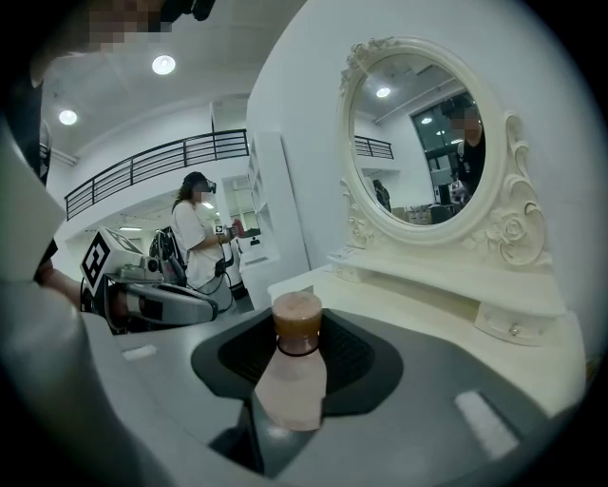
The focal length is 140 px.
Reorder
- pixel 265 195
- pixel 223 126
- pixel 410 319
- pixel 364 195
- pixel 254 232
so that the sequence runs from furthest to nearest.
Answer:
pixel 223 126 > pixel 254 232 > pixel 265 195 > pixel 364 195 > pixel 410 319

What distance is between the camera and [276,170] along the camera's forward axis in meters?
1.17

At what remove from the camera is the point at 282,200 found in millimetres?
1202

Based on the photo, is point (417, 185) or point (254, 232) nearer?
point (417, 185)

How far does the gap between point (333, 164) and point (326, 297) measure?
2.007ft

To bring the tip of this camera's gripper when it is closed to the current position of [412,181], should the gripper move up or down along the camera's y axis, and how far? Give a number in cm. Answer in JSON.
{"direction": "up", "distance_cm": 23.9}

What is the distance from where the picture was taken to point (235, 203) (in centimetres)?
325.6

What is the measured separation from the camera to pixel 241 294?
234.9 cm

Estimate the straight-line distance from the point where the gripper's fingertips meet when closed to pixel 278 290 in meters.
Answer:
0.55

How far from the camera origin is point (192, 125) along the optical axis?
101.40 inches

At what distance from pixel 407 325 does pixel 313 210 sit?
86.6cm

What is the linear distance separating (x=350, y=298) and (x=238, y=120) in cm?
482.6

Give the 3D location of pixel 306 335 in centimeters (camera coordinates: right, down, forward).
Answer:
(0.2, 6.7, 9.1)

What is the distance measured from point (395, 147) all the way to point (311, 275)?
636 mm

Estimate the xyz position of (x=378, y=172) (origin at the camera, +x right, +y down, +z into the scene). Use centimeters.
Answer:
(27.7, -25.2, 46.2)

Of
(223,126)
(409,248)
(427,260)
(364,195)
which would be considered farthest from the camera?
(223,126)

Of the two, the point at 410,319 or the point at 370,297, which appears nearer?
the point at 410,319

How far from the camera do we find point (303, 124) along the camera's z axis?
781 millimetres

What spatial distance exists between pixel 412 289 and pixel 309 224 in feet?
2.81

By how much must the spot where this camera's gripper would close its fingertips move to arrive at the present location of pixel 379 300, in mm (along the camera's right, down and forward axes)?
(239, 125, 281)

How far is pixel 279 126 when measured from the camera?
3.737 feet

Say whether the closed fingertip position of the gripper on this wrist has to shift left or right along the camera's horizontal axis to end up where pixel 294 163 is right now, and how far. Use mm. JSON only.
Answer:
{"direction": "left", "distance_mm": 65}

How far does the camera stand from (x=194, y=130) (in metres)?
2.62

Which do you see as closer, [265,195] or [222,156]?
[265,195]

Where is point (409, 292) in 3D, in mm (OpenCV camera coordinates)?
(327, 157, 367)

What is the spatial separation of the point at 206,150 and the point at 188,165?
0.57 metres

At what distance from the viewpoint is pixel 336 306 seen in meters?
0.42
